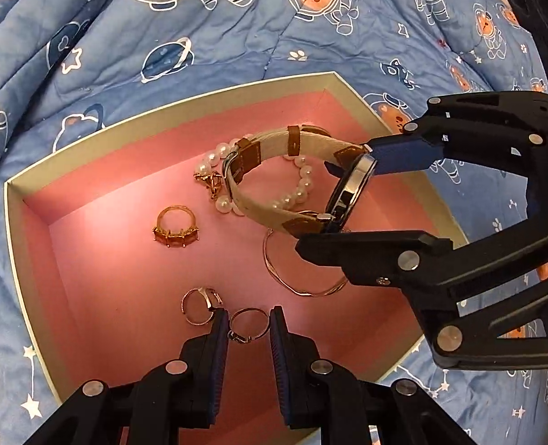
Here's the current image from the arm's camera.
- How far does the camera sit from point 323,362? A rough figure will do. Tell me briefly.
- In this image, the depth of point 323,362 is roughly 8 centimetres.
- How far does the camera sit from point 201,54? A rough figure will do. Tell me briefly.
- In this image, the depth of point 201,54 is roughly 20 centimetres.
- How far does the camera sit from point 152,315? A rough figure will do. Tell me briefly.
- In this image, the depth of point 152,315 is roughly 12 centimetres.
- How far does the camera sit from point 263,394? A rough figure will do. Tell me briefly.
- In this image, the depth of point 263,394 is roughly 12 centimetres.
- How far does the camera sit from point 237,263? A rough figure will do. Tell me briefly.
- In this image, the depth of point 237,263 is roughly 14 centimetres.
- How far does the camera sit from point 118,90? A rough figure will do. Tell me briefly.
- In this image, the depth of point 118,90 is roughly 17 centimetres.
